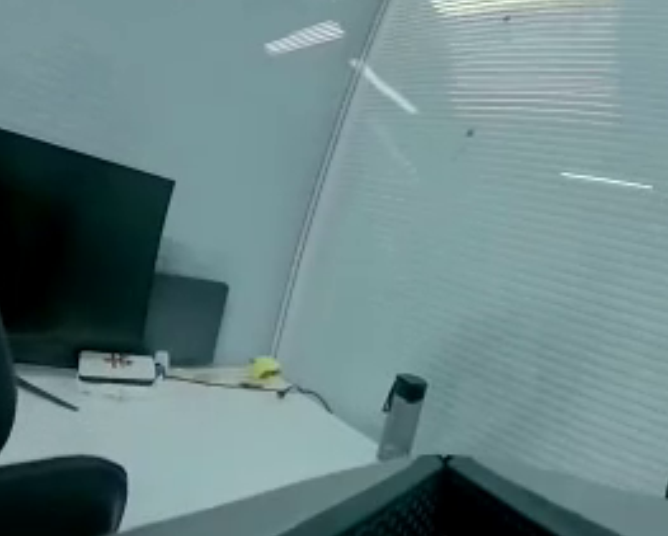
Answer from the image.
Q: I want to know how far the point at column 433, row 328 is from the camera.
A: 87.9 centimeters.
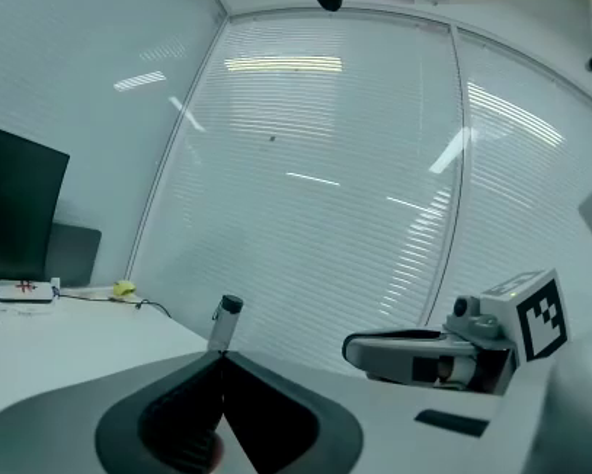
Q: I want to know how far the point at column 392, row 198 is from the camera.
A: 74.2 centimeters.
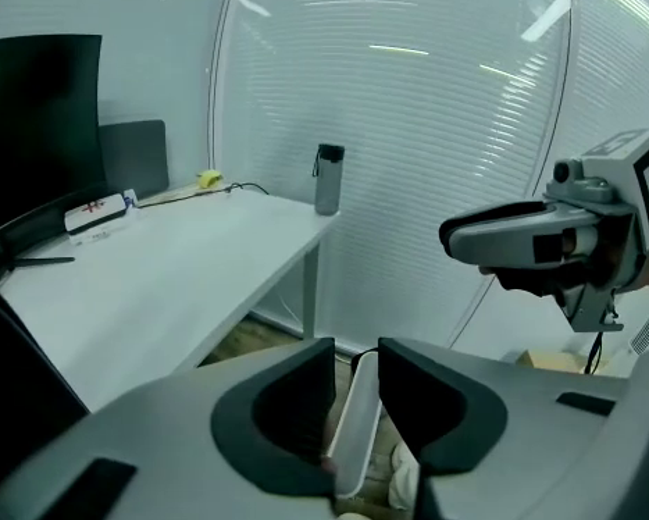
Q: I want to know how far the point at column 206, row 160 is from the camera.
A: 78.7 centimeters.
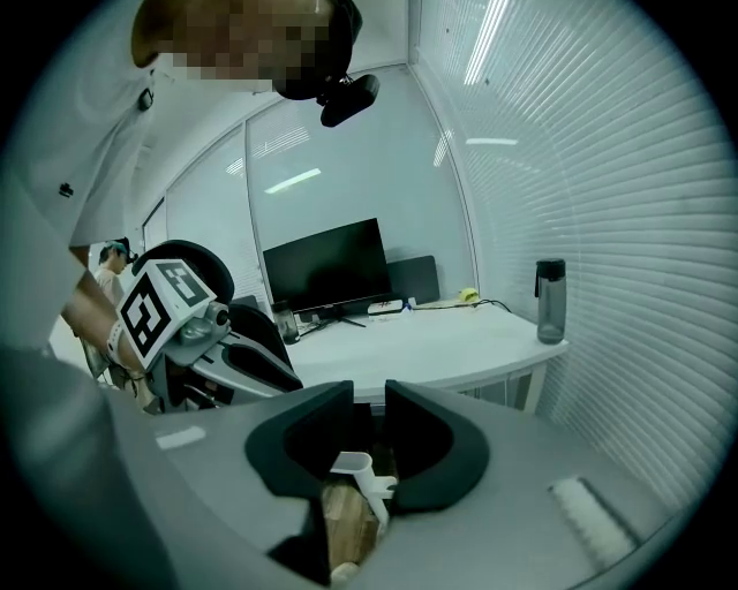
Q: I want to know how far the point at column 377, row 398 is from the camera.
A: 35.7 centimeters.
